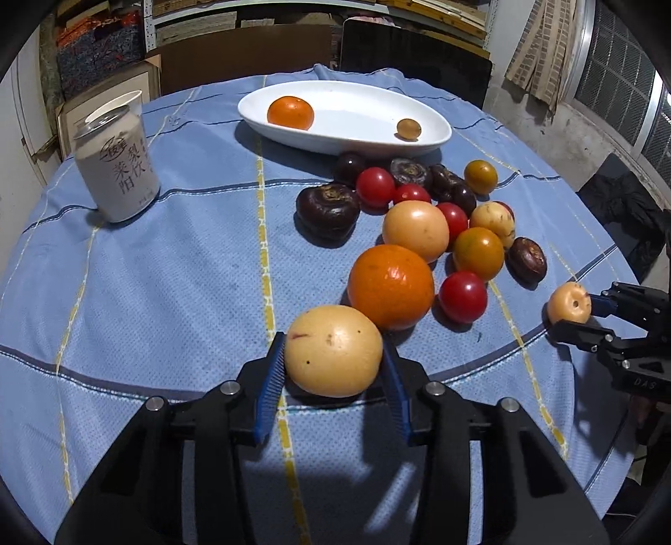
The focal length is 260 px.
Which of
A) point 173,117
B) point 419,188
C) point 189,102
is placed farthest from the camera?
point 189,102

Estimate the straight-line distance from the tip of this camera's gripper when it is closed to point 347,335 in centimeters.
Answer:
3.5

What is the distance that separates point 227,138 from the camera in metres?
0.242

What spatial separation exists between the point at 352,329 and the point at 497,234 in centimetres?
13.6

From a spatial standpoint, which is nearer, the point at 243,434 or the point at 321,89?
the point at 243,434

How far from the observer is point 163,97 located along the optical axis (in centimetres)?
38.3

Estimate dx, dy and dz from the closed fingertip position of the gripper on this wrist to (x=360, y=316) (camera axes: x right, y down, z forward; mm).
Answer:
(12, -18, -22)

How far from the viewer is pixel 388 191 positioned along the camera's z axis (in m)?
0.178

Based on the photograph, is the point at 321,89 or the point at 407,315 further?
the point at 321,89

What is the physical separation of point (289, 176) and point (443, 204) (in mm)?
126

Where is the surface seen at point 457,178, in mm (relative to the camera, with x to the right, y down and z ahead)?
(117, -91, 207)

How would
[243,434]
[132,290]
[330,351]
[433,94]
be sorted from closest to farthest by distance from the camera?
[243,434] < [330,351] < [132,290] < [433,94]

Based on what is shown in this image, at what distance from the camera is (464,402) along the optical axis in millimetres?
68

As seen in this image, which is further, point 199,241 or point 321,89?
point 321,89

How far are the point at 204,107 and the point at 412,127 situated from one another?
13.07 inches

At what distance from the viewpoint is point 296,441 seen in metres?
0.101

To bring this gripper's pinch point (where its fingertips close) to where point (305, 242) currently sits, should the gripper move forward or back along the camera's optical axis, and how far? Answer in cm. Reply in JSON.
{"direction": "forward", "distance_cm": 3.7}

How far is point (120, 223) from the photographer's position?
164mm

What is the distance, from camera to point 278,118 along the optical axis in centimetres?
20.9

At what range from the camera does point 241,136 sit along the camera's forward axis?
0.247 metres

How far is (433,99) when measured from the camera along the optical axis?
0.444m

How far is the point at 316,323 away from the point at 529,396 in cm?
14.6

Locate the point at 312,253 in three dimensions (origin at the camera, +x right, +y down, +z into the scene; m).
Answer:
(-0.012, -0.015, 0.163)

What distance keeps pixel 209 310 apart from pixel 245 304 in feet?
0.071

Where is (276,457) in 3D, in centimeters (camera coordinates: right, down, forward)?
(-2.5, 8.3, 9.5)

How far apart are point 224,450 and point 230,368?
0.071 m

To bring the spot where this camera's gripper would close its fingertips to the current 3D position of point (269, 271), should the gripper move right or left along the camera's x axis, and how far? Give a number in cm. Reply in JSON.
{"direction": "left", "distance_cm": 3.7}
